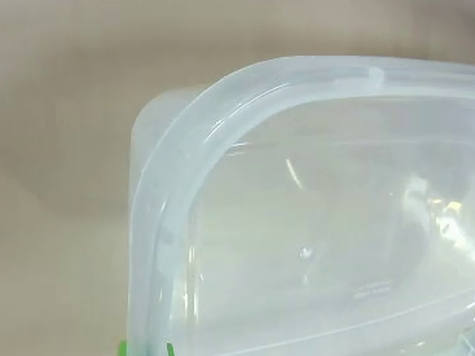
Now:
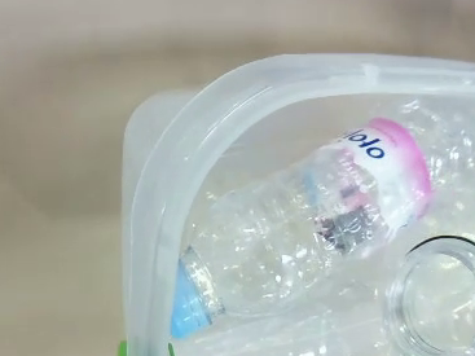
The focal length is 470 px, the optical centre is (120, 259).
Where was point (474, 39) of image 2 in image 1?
out of view
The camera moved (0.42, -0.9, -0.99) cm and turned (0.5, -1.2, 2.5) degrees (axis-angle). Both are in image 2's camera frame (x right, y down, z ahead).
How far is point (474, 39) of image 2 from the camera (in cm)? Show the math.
Same point in image 1: out of view, so can't triangulate
Depth ≈ 32.0 cm
